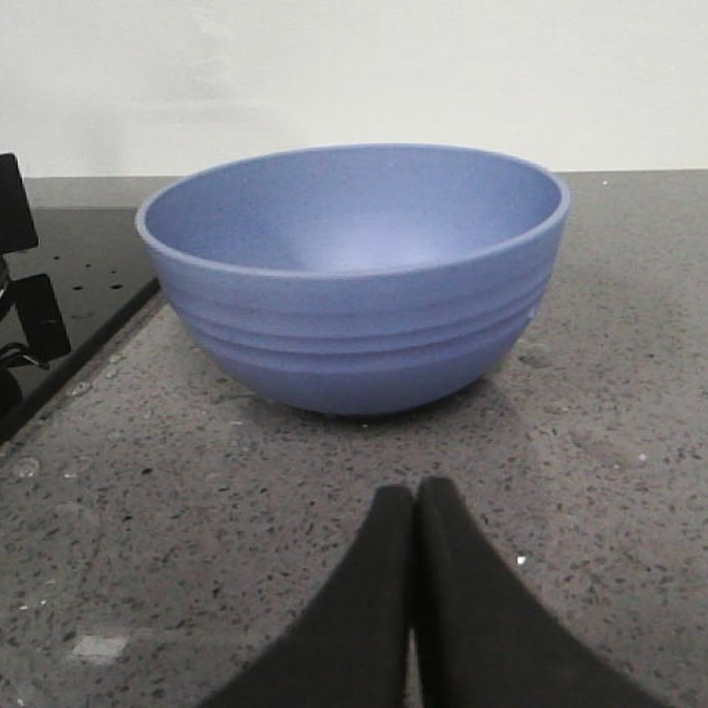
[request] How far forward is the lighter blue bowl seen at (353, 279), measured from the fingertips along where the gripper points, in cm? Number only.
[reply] 8.5
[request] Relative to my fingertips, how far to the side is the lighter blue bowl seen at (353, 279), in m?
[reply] 0.017 left
